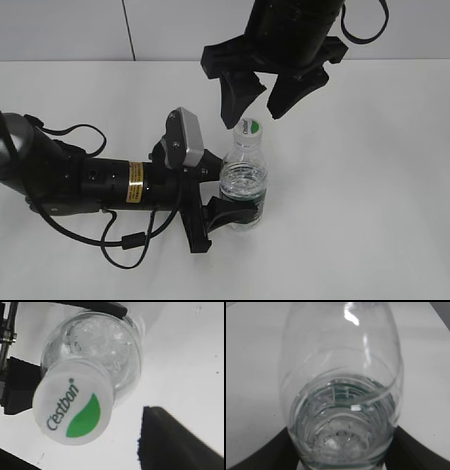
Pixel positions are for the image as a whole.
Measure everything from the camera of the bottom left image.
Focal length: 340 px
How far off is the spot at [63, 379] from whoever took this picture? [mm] 133 mm
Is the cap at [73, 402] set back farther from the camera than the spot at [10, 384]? no
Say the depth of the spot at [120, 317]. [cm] 23 cm
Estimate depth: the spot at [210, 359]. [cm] 30 cm
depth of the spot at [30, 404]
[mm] 231 mm
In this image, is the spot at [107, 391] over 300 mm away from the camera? no
